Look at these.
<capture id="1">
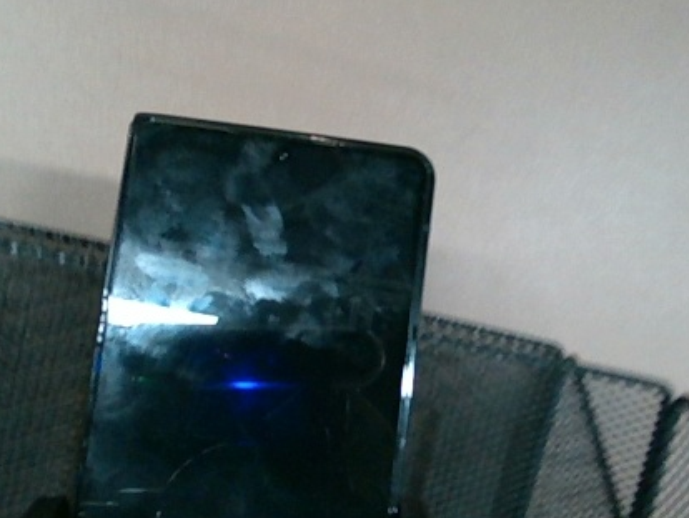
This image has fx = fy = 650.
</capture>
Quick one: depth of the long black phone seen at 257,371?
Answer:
13.8 centimetres
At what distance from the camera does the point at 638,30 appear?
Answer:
27.7 centimetres
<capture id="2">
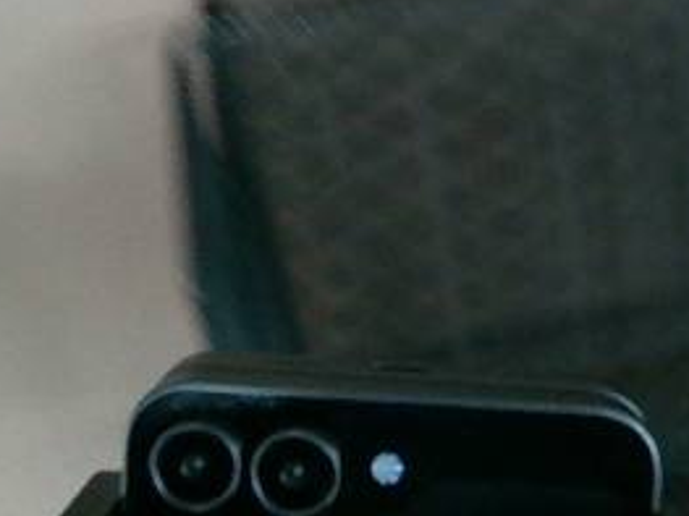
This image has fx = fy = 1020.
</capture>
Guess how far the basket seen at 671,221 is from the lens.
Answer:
40.9 centimetres
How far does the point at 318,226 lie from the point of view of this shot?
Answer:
40.1 centimetres
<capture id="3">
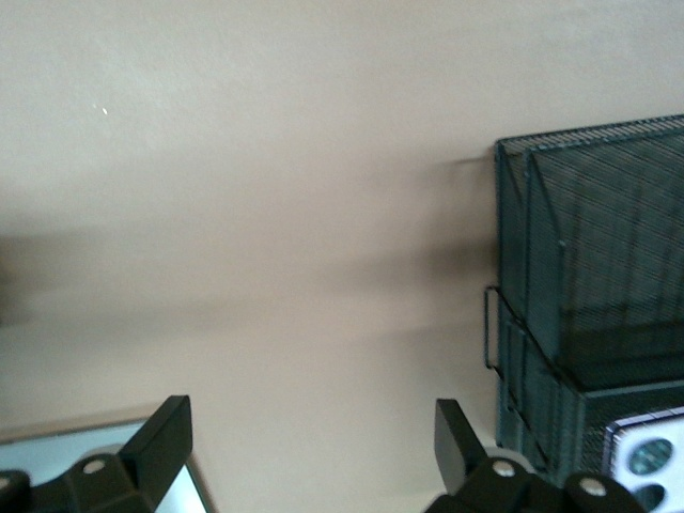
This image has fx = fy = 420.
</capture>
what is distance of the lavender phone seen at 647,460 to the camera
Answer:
26.8 centimetres
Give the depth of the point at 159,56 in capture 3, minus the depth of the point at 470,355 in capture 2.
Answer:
-10.7 centimetres
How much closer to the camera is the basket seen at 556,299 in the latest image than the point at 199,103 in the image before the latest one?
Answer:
4.7 centimetres
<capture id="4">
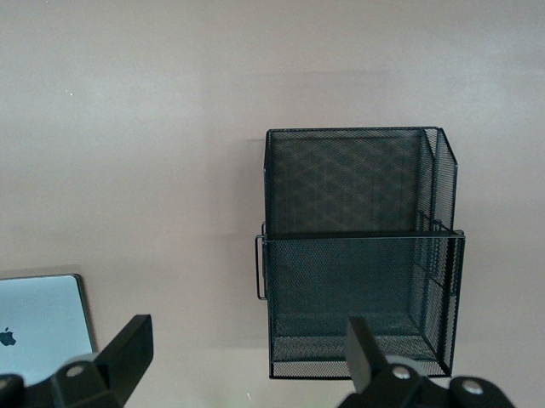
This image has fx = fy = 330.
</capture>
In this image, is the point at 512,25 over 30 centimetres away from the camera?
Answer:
yes
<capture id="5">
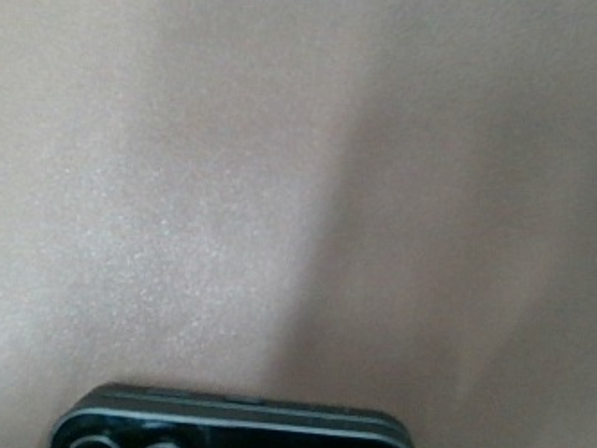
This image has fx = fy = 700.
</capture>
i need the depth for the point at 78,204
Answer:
14.6 centimetres
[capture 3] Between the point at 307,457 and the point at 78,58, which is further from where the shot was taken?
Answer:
the point at 307,457
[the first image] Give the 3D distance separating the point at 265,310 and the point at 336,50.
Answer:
14.0 centimetres
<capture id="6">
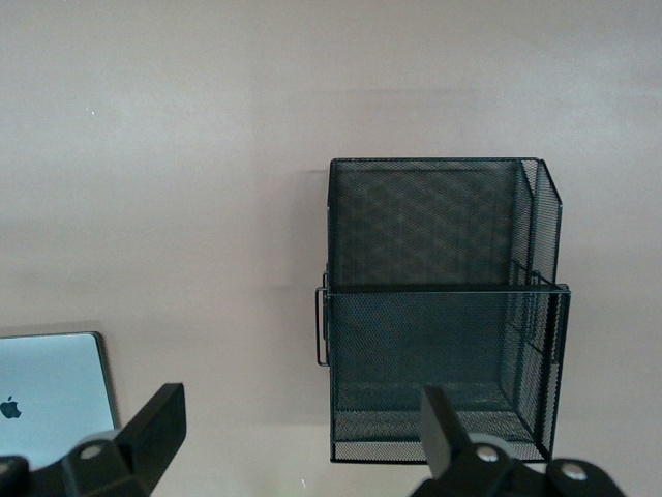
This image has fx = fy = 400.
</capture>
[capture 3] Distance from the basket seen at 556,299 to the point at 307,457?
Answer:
33.2 centimetres
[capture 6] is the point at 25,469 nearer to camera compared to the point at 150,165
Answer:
yes
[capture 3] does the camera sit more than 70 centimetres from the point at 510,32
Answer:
no
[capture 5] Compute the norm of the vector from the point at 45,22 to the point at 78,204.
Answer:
3.8 centimetres
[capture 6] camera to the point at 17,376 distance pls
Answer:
59.3 centimetres
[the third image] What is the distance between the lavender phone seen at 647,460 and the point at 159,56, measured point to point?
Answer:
45.7 centimetres
